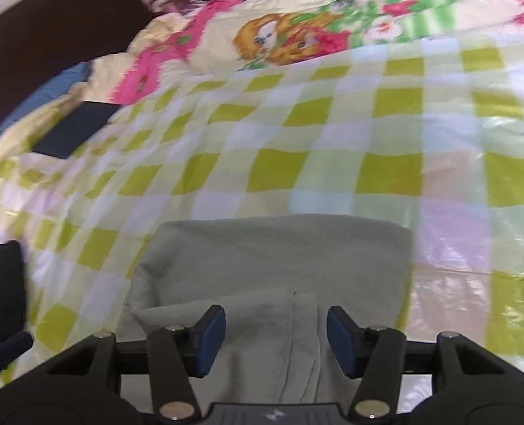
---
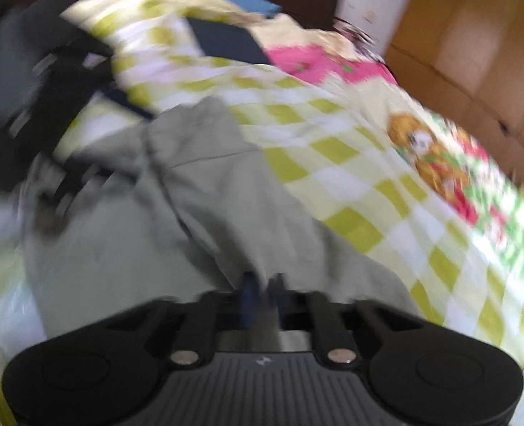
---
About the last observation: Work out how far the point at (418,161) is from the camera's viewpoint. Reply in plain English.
Seen from the camera, the point at (418,161) lies at a depth of 46.9 cm.
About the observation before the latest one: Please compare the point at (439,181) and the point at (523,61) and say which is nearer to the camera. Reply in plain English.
Between the point at (439,181) and the point at (523,61), the one that comes first in depth is the point at (439,181).
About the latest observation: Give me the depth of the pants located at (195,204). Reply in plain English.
The pants located at (195,204) lie at roughly 16.8 cm from the camera.
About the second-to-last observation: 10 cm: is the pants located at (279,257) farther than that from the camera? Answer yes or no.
Yes.
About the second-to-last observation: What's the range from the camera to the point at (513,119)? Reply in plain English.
From the look of it, the point at (513,119) is 24.5 cm from the camera.
